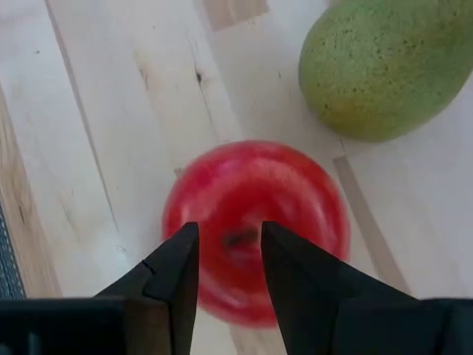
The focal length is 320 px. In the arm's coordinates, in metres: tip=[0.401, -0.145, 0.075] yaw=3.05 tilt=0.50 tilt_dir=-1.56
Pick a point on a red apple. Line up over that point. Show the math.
Red apple: at (252, 182)
Going straight down, the gripper lands at: (228, 235)
Error right in the picture ≈ 0.010 m
Error up in the picture ≈ 0.020 m
Picture right, in the arm's axes = (cos(yaw), sin(yaw)) = (cos(3.05), sin(3.05)) = (-0.996, 0.091)
Picture up, in the arm's axes = (-sin(yaw), cos(yaw)) = (-0.091, -0.996)
Move = error right × picture right + error up × picture up = 0.010 × (-0.996, 0.091) + 0.020 × (-0.091, -0.996) = (-0.012, -0.019) m
Target = tip + move = (0.401, -0.145) + (-0.012, -0.019) = (0.389, -0.164) m
Distance to move = √((-0.012)² + (-0.019)²) = 0.022 m
Lined up already (within 0.02 m)? 0.022 ≥ 0.02, so no
